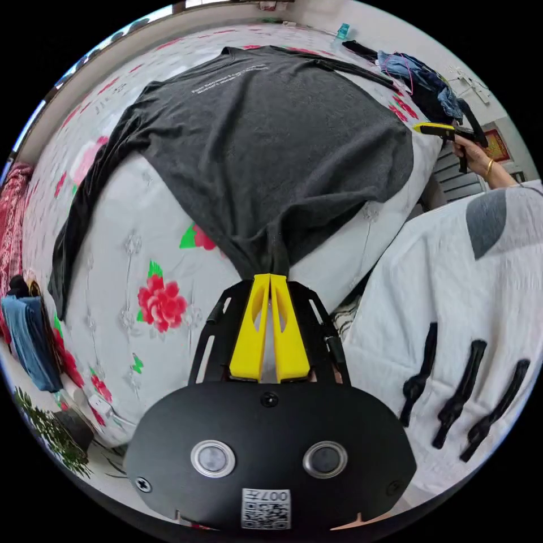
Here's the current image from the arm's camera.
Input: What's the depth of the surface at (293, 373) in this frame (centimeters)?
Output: approximately 6.1cm
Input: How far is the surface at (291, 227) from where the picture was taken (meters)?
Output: approximately 0.213m
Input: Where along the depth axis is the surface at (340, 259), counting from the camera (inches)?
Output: approximately 9.2in
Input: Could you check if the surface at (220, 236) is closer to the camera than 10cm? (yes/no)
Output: no
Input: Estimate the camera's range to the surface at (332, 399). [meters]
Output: approximately 0.045m
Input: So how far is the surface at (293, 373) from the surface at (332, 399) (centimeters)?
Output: approximately 2.1cm
